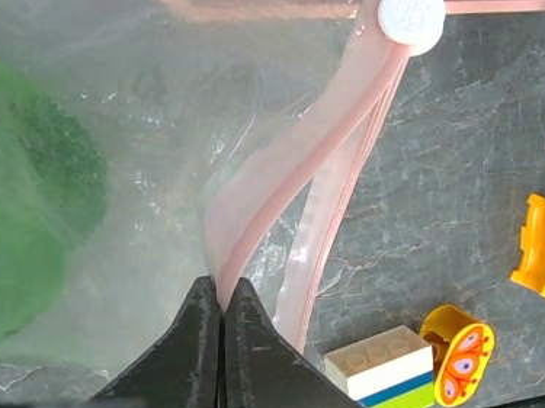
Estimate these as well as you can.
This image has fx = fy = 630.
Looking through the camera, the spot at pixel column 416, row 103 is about 15.6 in away.
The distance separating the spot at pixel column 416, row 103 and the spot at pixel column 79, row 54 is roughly 8.1 in.
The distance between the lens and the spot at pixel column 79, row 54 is 12.0 in.
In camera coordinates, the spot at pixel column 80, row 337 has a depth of 13.5 in.
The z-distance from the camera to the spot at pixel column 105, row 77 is 12.2 in.
